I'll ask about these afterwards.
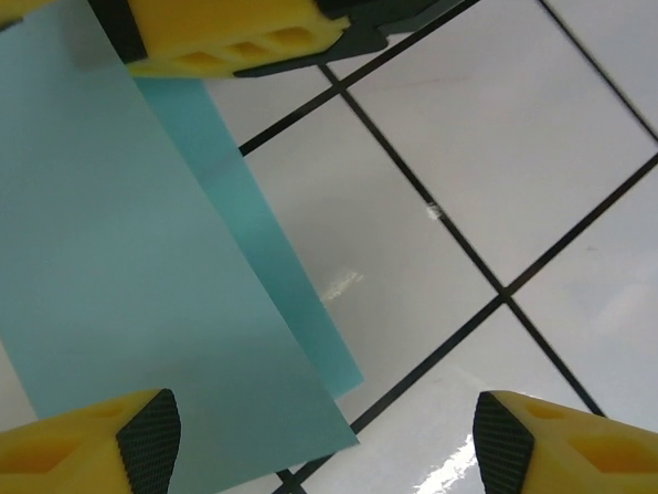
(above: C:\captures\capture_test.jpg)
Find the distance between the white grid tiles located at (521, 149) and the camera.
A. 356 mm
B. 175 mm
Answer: B
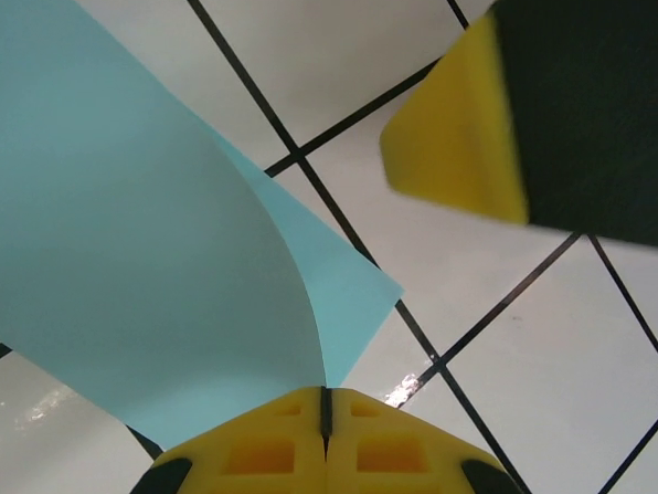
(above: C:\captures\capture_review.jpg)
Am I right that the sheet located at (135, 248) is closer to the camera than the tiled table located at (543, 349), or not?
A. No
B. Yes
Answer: B
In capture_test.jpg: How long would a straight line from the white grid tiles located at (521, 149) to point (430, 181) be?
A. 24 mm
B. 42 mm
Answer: B
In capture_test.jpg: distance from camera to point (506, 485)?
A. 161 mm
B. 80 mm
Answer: B
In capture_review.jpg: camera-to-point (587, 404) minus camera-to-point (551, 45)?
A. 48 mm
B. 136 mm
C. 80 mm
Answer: B
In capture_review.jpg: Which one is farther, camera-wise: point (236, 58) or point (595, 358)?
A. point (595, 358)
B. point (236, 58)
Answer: A
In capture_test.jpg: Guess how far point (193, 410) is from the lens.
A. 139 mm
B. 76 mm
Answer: A
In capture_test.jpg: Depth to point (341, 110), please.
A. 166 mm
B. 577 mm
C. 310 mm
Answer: A
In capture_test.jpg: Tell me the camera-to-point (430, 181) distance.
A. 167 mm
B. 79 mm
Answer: A
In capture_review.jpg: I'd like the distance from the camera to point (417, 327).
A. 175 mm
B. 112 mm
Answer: A
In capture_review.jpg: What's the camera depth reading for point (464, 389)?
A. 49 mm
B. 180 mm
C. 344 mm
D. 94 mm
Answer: B
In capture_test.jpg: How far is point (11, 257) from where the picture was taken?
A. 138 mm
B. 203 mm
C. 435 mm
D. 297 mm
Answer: A
